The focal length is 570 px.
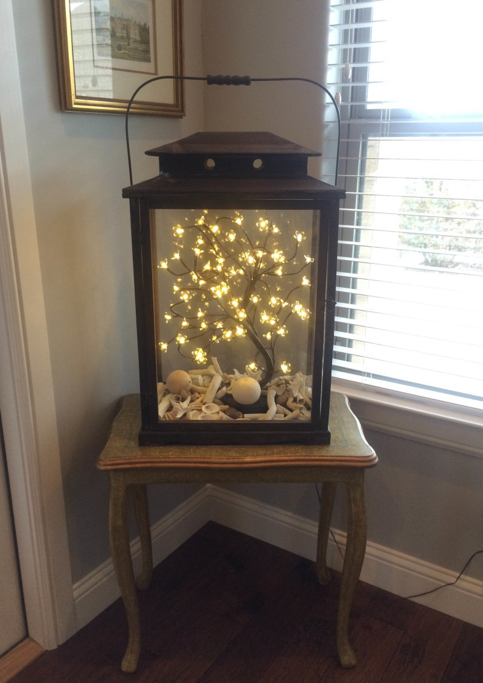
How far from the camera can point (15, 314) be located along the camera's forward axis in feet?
4.41

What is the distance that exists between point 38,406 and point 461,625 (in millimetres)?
1382

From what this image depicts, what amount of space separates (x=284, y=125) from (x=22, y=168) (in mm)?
808

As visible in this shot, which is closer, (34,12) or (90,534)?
(34,12)

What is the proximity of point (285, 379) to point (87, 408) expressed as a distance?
0.57 meters

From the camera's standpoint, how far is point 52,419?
1.48 meters

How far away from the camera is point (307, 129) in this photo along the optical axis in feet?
5.54

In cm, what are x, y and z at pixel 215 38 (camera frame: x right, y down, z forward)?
(-8, -94, 176)

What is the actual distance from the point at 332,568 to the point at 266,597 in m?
0.27

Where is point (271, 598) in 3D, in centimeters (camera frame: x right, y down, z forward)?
(10, 81, 180)

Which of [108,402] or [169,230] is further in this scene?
[108,402]

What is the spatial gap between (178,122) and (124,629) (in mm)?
1524

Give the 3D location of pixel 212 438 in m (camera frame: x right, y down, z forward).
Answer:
(-0.07, 0.24, 1.41)

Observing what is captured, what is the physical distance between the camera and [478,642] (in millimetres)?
1636

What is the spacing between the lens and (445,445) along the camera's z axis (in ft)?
5.40

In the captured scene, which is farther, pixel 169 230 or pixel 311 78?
pixel 311 78

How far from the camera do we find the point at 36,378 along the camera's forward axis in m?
1.41

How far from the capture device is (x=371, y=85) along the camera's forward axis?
1.64 metres

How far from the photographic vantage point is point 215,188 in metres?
1.24

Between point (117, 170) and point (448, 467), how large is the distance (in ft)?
4.17

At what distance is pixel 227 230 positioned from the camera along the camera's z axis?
1.32m
